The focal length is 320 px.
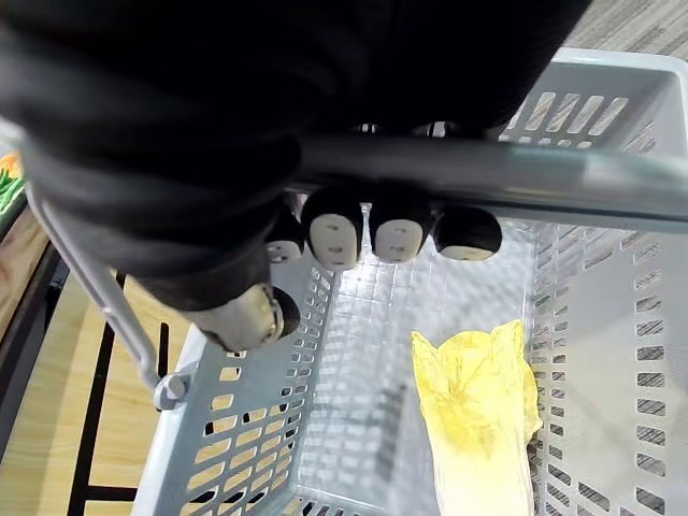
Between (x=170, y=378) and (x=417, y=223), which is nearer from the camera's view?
(x=417, y=223)

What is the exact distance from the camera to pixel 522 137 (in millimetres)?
253

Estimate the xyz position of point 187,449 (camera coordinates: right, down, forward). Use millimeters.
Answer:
(-81, 98, 178)

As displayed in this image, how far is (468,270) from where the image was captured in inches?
13.11

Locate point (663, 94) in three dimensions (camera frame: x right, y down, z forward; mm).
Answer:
(195, -105, 187)

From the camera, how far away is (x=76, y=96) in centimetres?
4.3

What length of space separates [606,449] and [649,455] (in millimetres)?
34

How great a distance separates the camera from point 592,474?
0.200 metres

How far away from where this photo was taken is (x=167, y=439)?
0.556 ft

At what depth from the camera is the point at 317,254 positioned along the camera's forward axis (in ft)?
0.313

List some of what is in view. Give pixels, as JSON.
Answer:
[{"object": "yellow leafy vegetable", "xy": [473, 397]}]

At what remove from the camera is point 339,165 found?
3.64 inches

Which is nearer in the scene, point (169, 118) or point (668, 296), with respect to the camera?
point (169, 118)

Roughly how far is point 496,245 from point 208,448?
20.1cm

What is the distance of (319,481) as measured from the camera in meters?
0.307

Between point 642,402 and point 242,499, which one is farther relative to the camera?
point 242,499

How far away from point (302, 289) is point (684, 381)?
241 millimetres

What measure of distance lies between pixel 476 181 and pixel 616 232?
200 mm
